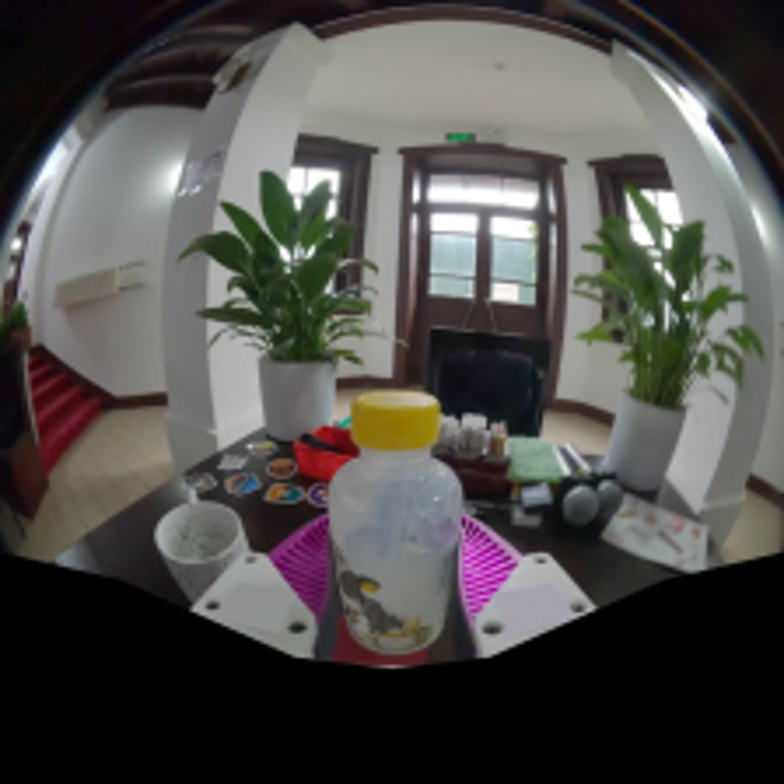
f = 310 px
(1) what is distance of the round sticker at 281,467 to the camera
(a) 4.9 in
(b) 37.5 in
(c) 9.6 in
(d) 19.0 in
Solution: d
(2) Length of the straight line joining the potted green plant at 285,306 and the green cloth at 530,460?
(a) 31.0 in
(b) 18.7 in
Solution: b
